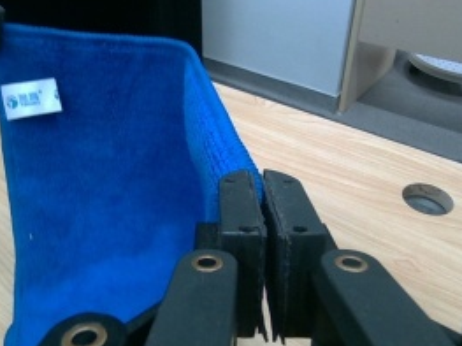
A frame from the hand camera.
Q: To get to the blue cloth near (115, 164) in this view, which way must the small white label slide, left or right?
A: Right
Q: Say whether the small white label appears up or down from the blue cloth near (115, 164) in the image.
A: Up
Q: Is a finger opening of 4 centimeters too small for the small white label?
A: No
